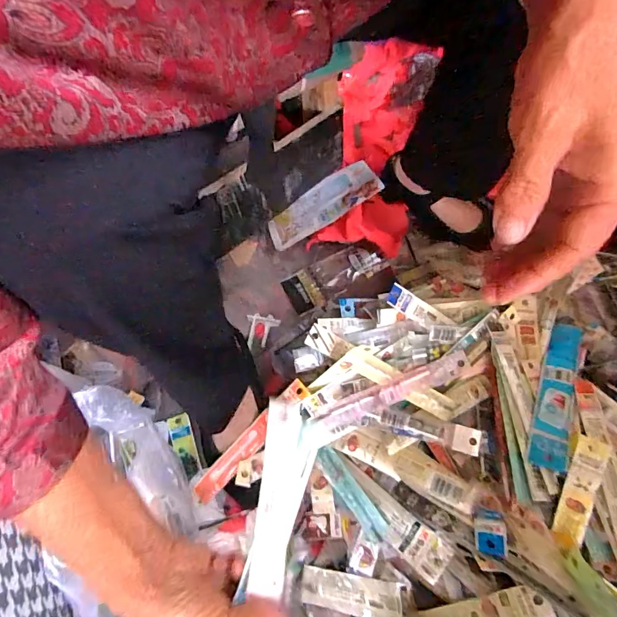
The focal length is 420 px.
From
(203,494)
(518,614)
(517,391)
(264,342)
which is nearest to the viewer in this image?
(518,614)

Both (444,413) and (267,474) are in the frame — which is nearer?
(267,474)

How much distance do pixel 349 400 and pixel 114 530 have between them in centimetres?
24.2

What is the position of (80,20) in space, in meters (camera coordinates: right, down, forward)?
(-0.072, -0.091, 0.132)

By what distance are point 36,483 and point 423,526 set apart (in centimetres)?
32.5

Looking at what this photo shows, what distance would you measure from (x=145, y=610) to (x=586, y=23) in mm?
401

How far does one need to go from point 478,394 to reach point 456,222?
0.24 m

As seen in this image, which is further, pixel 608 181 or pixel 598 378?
pixel 598 378

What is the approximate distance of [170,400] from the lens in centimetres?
54.7

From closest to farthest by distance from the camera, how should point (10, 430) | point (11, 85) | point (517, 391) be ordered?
point (11, 85) → point (10, 430) → point (517, 391)

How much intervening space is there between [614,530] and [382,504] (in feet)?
0.70

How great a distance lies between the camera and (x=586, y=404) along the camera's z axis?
0.42 metres

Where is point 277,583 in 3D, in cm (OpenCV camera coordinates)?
(-2.1, 20.0, 30.8)

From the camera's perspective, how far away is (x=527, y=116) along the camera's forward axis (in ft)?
0.57

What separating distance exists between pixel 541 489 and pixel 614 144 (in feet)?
1.13

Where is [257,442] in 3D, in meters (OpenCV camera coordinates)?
(-0.056, 0.153, 0.479)

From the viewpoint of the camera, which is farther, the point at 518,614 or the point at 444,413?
the point at 444,413

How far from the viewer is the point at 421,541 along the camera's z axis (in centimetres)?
39.5

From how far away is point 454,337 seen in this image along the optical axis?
1.524 ft

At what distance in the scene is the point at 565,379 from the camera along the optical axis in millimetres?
438

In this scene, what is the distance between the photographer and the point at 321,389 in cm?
46.1

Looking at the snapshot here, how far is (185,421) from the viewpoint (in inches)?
21.08

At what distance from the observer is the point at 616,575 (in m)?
0.37
